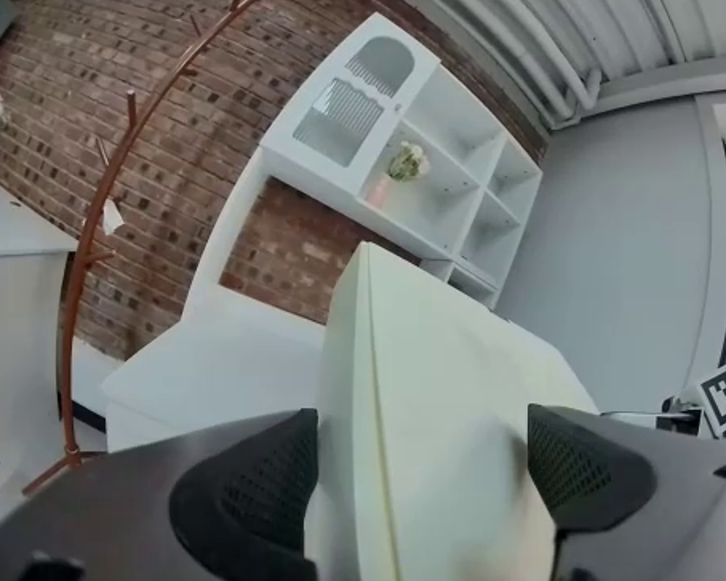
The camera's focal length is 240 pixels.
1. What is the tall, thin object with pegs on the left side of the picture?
A reddish-brown coat stand
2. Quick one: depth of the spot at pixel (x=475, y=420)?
approx. 8.5 cm
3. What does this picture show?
A gripper's two black fingers are around a pale cream, box-like object in a room with a brick wall, a white shelving cabinet and a coat stand.
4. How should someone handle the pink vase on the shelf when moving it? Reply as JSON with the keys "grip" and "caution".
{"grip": "hold it gently around the body", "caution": "keep it upright so it does not tip or drop the flowers"}
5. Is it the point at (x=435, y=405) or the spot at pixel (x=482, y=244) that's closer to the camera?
the point at (x=435, y=405)
